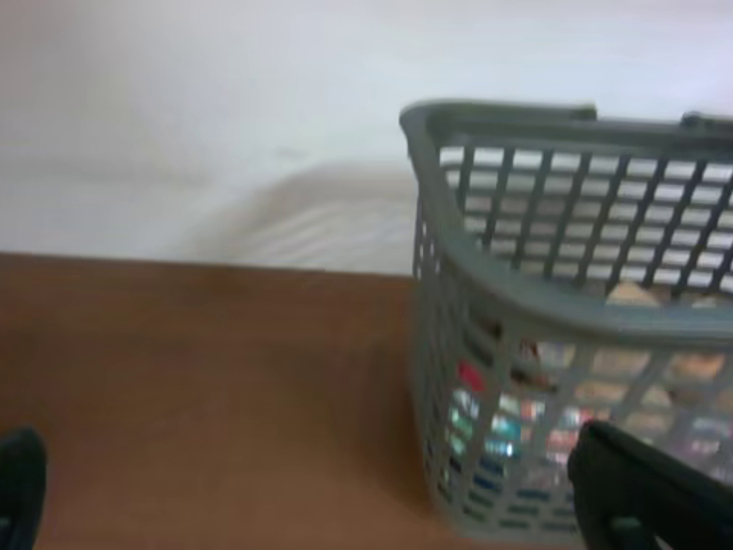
The real-world distance between the surface at column 41, row 246 and the surface at column 448, row 394 is approximately 606 millimeters.
The real-world distance between the surface at column 484, row 355 and the surface at column 300, row 413 is approximately 263 millimeters.
The real-world distance between the surface at column 607, row 280 and the surface at column 489, row 422 is approximately 315 millimeters.
Measured from the camera, the surface at column 607, row 280 is 549 millimeters away.
In this photo, of the surface at column 484, row 355 and the surface at column 300, row 413, the more distant one is the surface at column 300, row 413.
The photo places the surface at column 41, row 246 at a depth of 652 millimeters.
